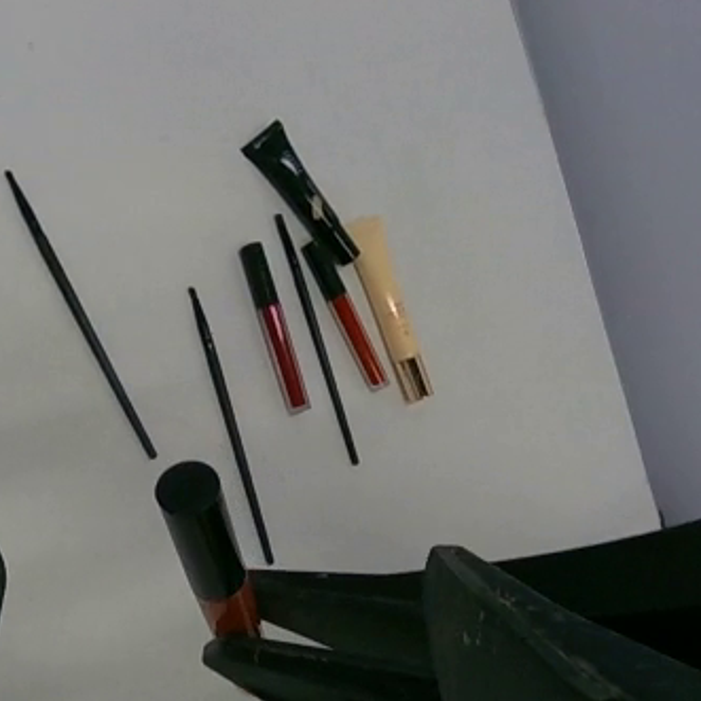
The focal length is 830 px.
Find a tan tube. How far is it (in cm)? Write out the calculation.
Position in the image: (390, 310)
Opposite edges: (362, 219), (416, 402)
Apparent size = √((416 - 362)² + (402 - 219)²) = 191 px
Real size ≈ 12.6 cm
Distance from the camera = focal length · real size / apparent size = 830 · 12.6 / 191 = 54.8 cm
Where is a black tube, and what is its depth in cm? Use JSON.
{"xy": [295, 174], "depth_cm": 50.9}
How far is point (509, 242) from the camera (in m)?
0.654
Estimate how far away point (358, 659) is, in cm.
19.5
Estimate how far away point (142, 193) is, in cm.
45.6
